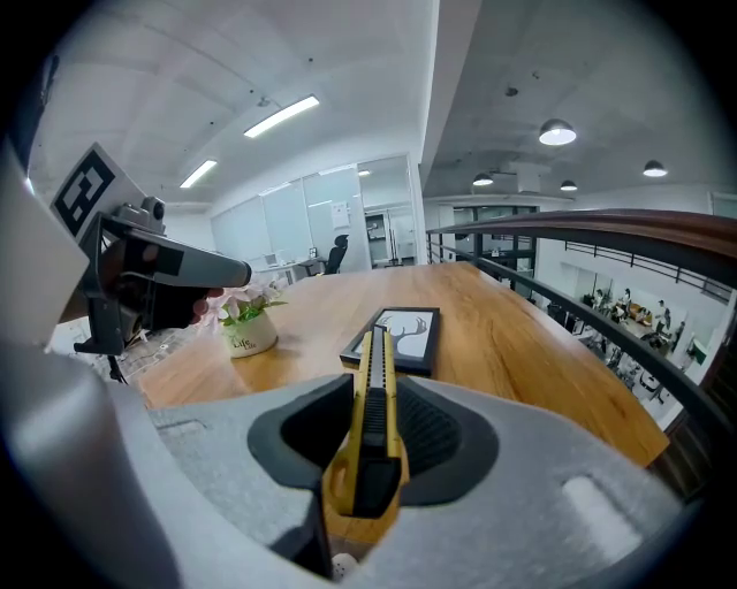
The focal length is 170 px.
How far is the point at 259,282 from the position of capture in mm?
316

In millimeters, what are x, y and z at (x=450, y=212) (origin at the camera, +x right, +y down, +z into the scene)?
(2604, -2539, 5083)

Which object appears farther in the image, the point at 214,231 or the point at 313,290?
the point at 214,231

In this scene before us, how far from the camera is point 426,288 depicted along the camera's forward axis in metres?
0.569

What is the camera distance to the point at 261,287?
1.039ft

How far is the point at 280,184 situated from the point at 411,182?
8.665ft

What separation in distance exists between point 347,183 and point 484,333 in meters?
3.340

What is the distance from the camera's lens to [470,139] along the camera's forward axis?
295.1cm

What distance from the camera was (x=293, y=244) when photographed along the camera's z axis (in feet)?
11.184

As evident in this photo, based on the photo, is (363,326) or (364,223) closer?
(363,326)

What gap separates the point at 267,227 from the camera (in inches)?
134.28

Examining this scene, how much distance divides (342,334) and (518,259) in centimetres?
701.2

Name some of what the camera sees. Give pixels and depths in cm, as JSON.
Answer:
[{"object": "knife", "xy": [375, 357], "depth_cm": 13.1}]

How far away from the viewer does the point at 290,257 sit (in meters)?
2.975

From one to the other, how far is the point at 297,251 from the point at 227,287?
3.688 meters

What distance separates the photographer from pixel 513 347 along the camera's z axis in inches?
9.06

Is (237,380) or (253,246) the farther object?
(253,246)

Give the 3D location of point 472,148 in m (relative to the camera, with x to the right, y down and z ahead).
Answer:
(2.611, -3.626, 3.330)
